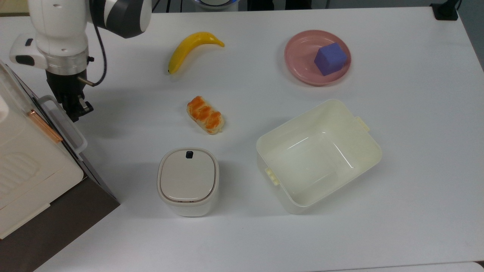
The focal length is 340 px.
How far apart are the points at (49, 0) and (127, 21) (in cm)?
12.9
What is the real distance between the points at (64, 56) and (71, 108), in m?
0.174
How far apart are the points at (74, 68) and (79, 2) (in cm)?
13.1
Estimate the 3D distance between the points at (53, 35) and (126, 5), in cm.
13.3
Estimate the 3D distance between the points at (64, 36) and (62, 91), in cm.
14.4
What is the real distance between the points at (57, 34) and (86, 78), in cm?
14.5
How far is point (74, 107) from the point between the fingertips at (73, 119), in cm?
5.1
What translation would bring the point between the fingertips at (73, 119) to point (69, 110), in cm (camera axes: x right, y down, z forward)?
1.5, -1.8, -4.9
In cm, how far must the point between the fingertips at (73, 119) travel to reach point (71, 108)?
6.1
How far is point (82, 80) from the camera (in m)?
0.675
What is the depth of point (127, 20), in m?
0.611
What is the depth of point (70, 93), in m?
0.679
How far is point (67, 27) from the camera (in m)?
0.555
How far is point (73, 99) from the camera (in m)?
0.699
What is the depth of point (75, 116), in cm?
73.8
